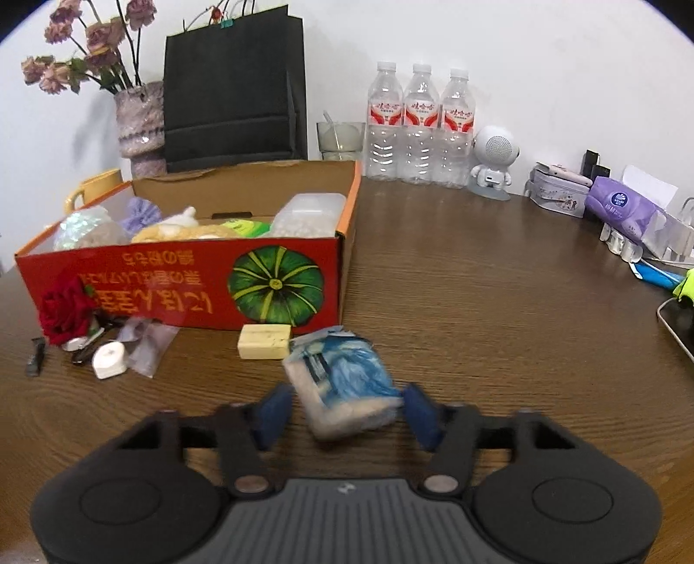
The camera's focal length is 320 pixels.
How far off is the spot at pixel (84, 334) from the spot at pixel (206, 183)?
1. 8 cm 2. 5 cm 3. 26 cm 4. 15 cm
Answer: 3.
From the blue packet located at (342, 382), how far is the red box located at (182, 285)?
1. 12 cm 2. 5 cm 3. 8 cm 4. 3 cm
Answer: 1.
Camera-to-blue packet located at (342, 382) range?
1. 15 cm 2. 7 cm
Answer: 1.
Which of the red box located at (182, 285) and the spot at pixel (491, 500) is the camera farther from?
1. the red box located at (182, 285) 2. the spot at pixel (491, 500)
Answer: 1.
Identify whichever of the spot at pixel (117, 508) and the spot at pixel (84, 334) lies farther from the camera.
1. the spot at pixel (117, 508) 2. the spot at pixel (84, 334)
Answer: 2.
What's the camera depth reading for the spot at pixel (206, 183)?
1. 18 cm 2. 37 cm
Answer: 2.
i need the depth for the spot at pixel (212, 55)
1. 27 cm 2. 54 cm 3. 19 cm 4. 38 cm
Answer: 4.
